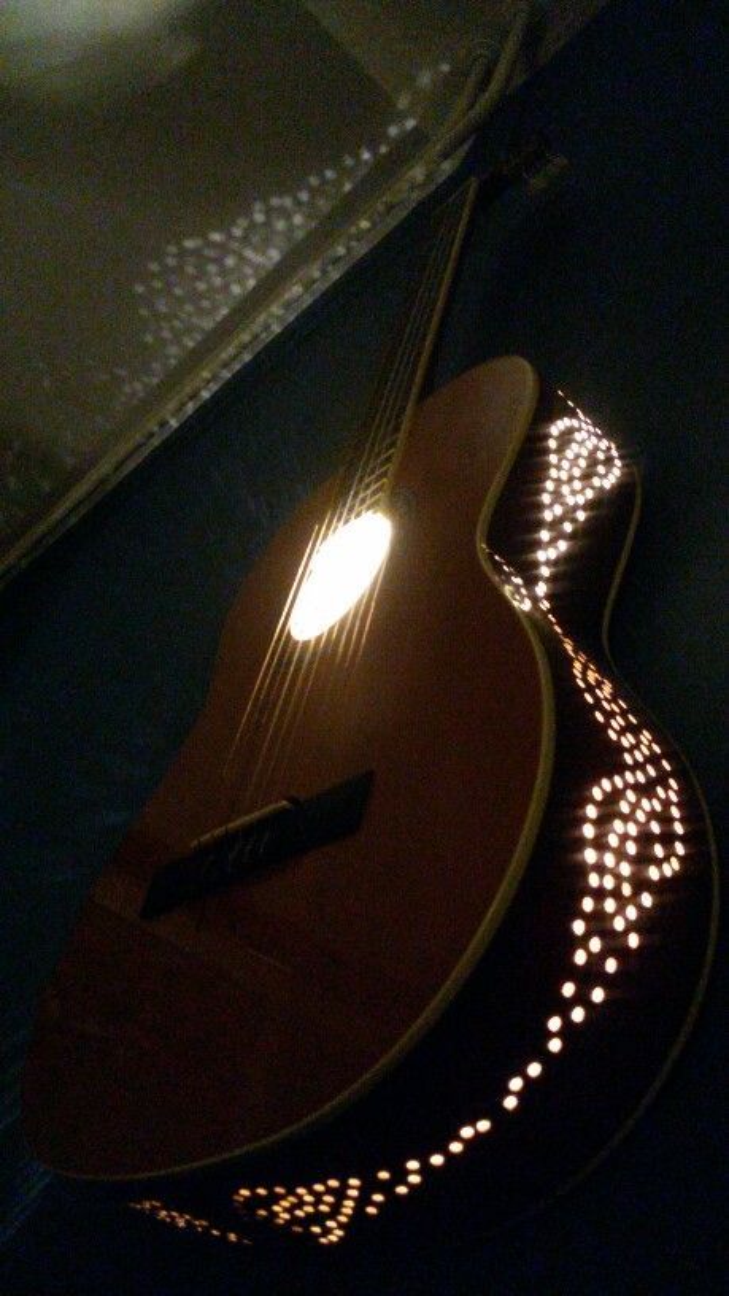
Q: How much farther into the scene does the spot at pixel (x=694, y=32) lie than the guitar string @ (x=335, y=520)? Report lengths in centimetres.
A: The spot at pixel (x=694, y=32) is 19.5 centimeters farther back.
Q: camera to the guitar bridge @ (x=258, y=844) distance pls
Report lengths in centimetres.
A: About 70.3 centimeters from the camera.
Q: The guitar string @ (x=335, y=520) and the guitar bridge @ (x=258, y=844): distance? Report lengths in centimetres.
A: Looks like 35.6 centimeters.
